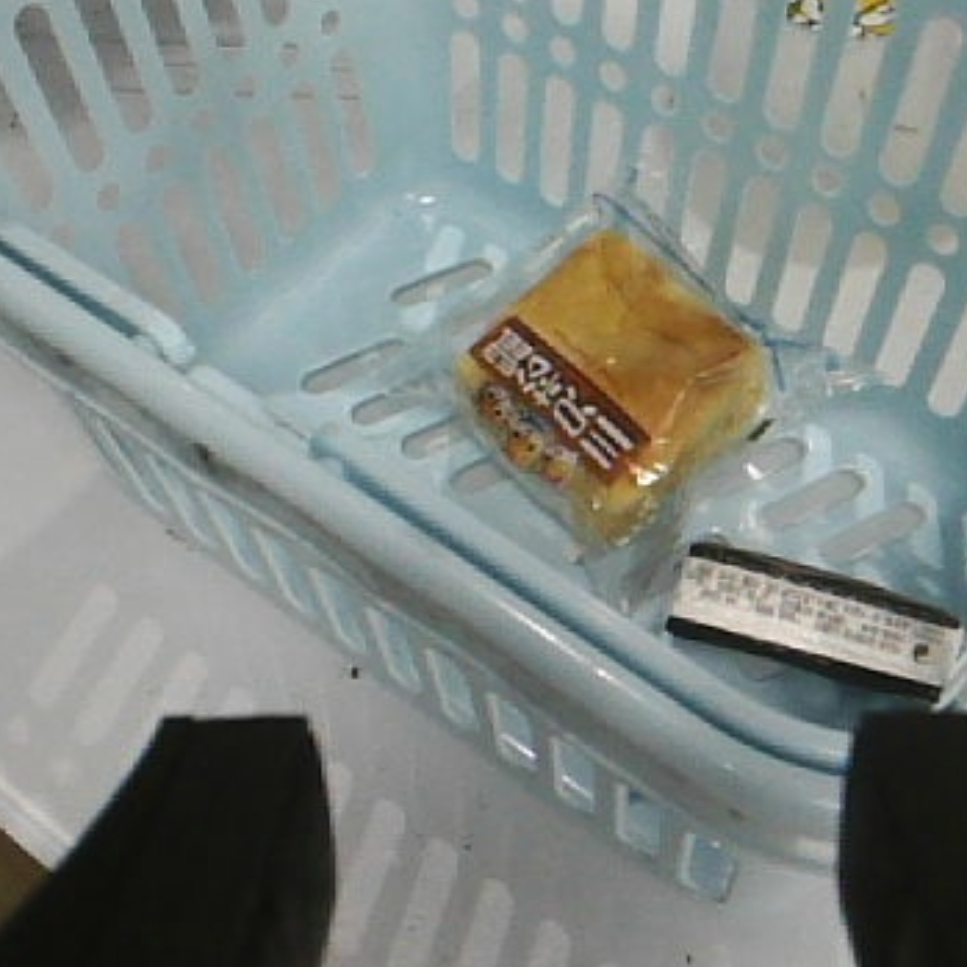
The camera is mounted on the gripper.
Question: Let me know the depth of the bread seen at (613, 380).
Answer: I'd say 39.3 cm.

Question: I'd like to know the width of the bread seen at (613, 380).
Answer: 7.6 cm or so.

